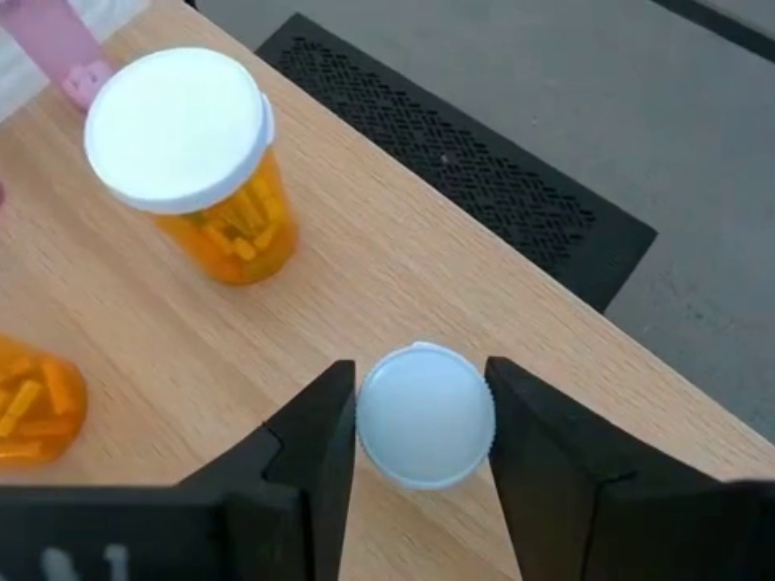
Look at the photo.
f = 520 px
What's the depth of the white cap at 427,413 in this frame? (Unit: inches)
Estimated at 4 in.
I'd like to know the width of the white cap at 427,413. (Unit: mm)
That'd be about 25 mm.
